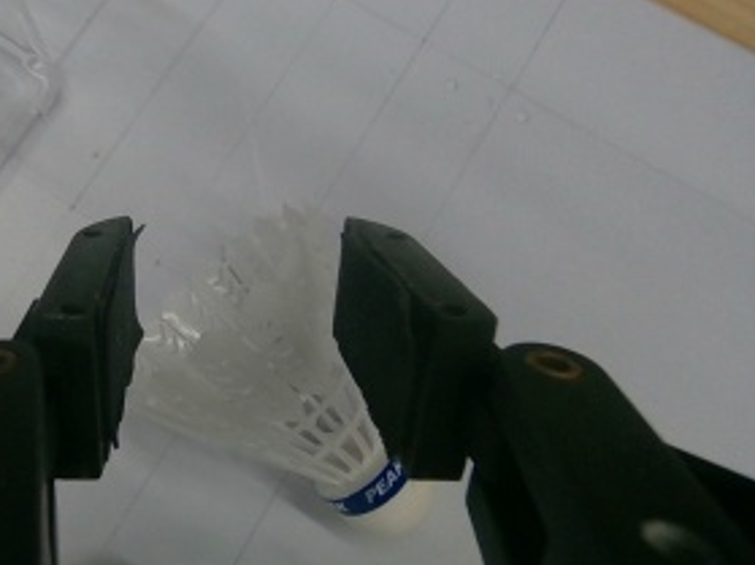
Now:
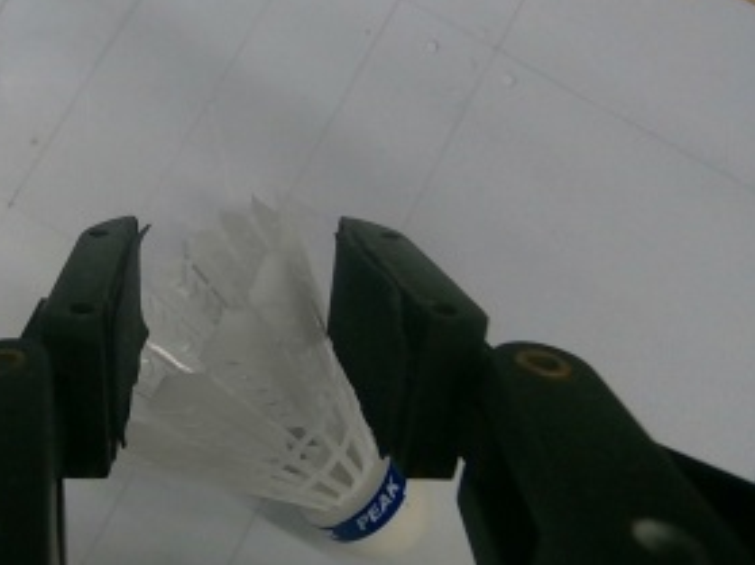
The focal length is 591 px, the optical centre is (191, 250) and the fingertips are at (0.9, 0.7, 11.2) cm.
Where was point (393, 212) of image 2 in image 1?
[412, 226]
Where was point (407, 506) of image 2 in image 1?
[412, 484]
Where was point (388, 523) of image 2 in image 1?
[394, 497]
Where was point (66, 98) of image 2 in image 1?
[125, 119]
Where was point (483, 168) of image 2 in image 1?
[497, 192]
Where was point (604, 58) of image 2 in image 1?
[612, 99]
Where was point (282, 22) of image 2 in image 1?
[317, 61]
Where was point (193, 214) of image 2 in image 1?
[231, 222]
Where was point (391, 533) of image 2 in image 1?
[397, 509]
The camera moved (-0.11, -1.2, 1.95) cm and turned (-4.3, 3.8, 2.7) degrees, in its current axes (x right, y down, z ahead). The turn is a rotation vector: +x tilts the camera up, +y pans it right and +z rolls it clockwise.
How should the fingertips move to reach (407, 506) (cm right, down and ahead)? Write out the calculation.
Same point in image 1: (412, 484)
Lens distortion: small
Without the rotation = (412, 484) rotated by (4.3, -3.8, -2.7) degrees = (373, 420)
Disparity in y = 420 − 506 = -86 px
Pixels from centre = 420 − 250 = 170 px
Depth = (focal length × move down − pixels from centre × move ahead) / disparity = (591 × (-1.2) − 170 × 1.95) / (-86) = (-709.2 − 331.5) / (-86) = -1040.7 / (-86) = 12.1 cm
Right of the camera = (x − centre x) × depth / focal length = (407 − 191) × 12.1 / 591 = 4.4 cm
Down from the camera = (y − centre y) × depth / focal length = (506 − 250) × 12.1 / 591 = 5.2 cm
Offset = (right, down, depth) − fingertips = (4.4, 5.2, 12.1) − (0.9, 0.7, 11.2) = (3.5, 4.5, 0.9) cm
Between the fingers? no
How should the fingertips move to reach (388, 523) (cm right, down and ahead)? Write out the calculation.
Same point in image 1: (394, 497)
Lens distortion: small
Without the rotation = (394, 497) rotated by (4.3, -3.8, -2.7) degrees = (356, 434)
Disparity in y = 434 − 523 = -89 px
Pixels from centre = 434 − 250 = 184 px
Depth = (focal length × move down − pixels from centre × move ahead) / disparity = (591 × (-1.2) − 184 × 1.95) / (-89) = (-709.2 − 358.8) / (-89) = -1068 / (-89) = 12.0 cm
Right of the camera = (x − centre x) × depth / focal length = (388 − 191) × 12.0 / 591 = 4.0 cm
Down from the camera = (y − centre y) × depth / focal length = (523 − 250) × 12.0 / 591 = 5.5 cm
Offset = (right, down, depth) − fingertips = (4.0, 5.5, 12.0) − (0.9, 0.7, 11.2) = (3.1, 4.8, 0.8) cm
Between the fingers? no
